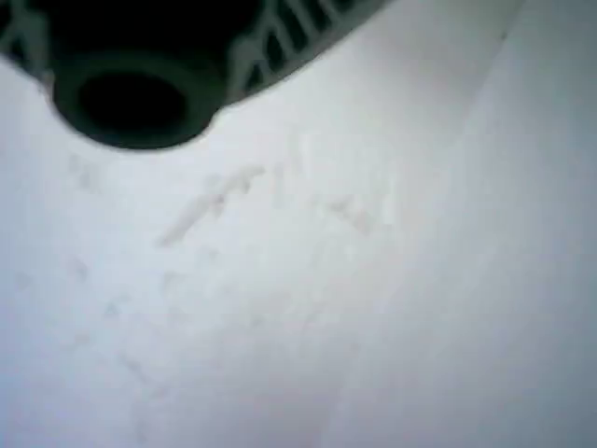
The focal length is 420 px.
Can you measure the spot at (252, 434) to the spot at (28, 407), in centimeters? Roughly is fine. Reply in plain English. The Euclidean distance from the spot at (252, 434) to the spot at (28, 407) measures 12 centimeters.
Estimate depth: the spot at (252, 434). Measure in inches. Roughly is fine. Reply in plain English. The estimated depth of the spot at (252, 434) from the camera is 10 inches.
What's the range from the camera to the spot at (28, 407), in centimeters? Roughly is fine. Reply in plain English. Looking through the camera, the spot at (28, 407) is about 23 centimeters away.
